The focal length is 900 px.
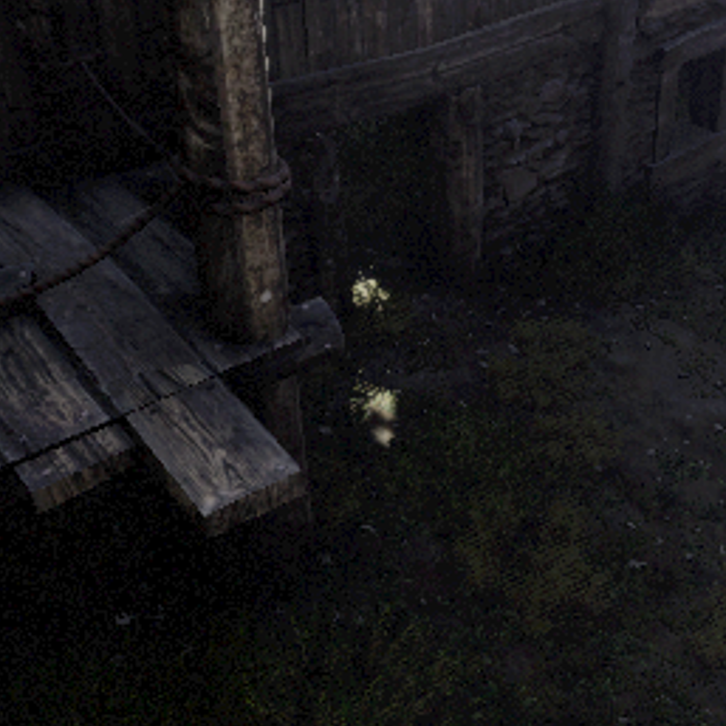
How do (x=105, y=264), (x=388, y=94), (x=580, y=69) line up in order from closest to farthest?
(x=105, y=264), (x=388, y=94), (x=580, y=69)

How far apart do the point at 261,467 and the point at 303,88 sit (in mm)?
3651

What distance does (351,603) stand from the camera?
5443 mm

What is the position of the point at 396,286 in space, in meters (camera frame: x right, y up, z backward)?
(0.33, 0.64, -8.62)

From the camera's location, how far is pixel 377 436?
682cm

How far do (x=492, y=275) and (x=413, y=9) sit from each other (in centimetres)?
264

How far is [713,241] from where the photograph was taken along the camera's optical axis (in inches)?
391

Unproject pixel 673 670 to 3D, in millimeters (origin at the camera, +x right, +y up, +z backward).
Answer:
(1844, -1840, -5114)

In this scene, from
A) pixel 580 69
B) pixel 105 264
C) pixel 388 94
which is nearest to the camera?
pixel 105 264

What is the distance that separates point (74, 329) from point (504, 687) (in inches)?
119

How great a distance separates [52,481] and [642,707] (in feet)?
11.4

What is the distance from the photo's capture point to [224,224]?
4215 millimetres

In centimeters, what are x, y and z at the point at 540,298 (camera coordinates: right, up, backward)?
(170, 55, -872)

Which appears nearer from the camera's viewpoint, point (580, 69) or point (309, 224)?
point (309, 224)

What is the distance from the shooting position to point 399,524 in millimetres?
6053

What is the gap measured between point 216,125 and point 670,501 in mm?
4341

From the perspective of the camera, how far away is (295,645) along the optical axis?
5.13m

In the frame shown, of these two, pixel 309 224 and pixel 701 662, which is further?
pixel 309 224

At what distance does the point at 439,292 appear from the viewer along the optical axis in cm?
862

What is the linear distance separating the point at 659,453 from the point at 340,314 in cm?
284

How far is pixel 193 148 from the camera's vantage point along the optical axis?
13.3 feet

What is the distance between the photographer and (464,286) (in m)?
8.66
